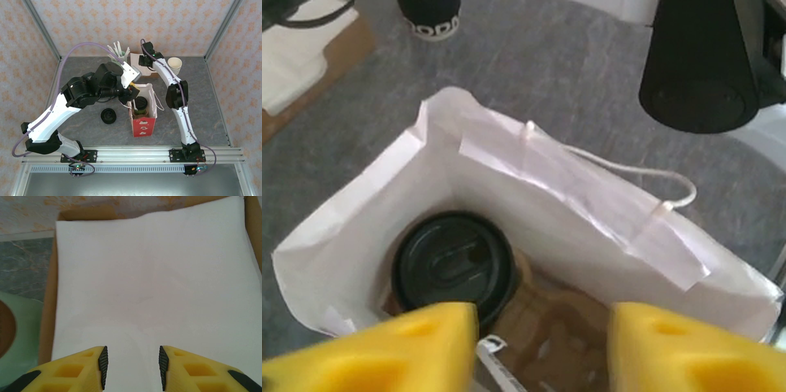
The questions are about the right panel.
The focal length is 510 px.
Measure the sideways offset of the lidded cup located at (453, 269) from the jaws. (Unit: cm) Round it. Left by 6 cm.
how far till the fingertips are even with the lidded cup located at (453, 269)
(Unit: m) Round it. Approx. 0.21 m.
